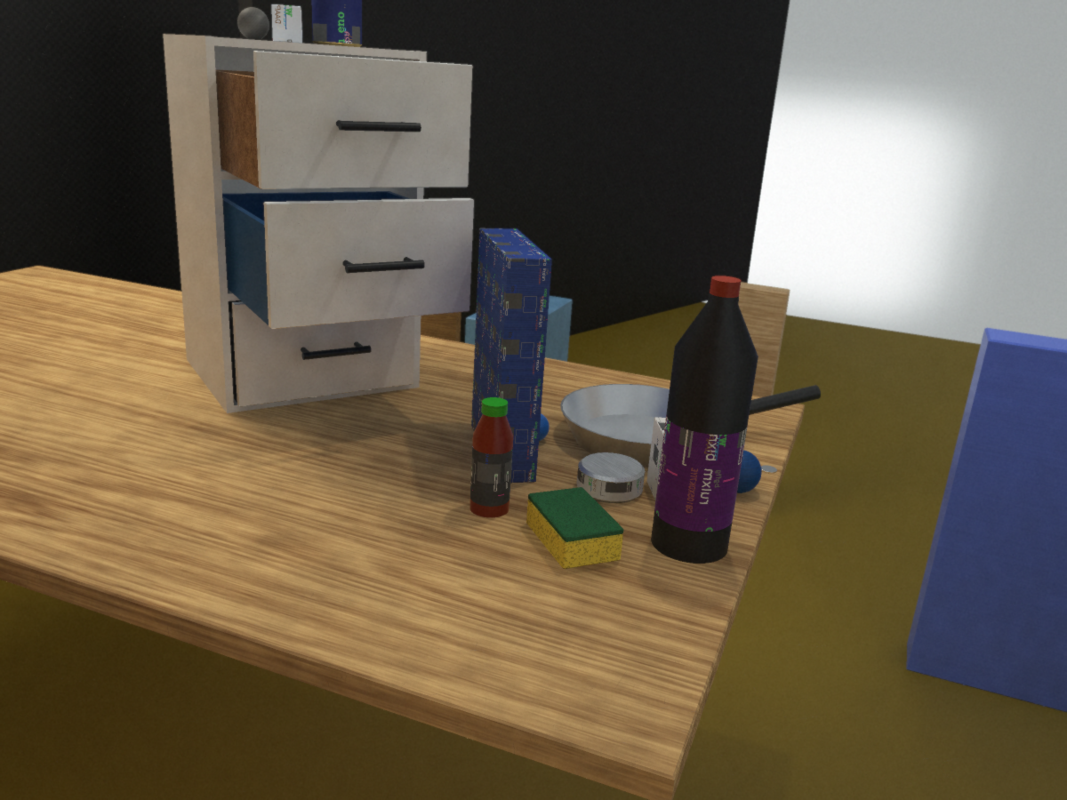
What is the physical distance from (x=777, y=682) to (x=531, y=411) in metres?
1.33

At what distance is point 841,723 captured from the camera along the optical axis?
2.02m

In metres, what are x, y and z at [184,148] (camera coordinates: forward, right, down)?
(1.334, -0.515, -0.370)

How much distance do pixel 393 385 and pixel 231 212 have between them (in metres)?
0.37

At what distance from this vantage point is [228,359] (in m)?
1.30

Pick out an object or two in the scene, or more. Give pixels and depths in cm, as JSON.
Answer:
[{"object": "bottle", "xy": [492, 460], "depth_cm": 104.7}]

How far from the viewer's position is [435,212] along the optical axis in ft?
3.88

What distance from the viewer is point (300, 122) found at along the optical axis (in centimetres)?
107.3

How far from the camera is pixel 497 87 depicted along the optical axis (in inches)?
154.15

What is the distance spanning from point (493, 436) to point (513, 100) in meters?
3.27

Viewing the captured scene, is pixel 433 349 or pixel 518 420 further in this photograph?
pixel 433 349

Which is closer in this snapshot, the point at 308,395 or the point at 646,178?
the point at 308,395

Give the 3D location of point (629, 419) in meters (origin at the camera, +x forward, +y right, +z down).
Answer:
(1.395, 0.149, 0.029)

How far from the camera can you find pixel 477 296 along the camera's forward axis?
1.26 meters

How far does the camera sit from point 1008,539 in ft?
6.67

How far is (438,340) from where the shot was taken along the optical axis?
173.0 centimetres

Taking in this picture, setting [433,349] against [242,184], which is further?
[433,349]

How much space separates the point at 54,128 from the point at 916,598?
2.83 metres
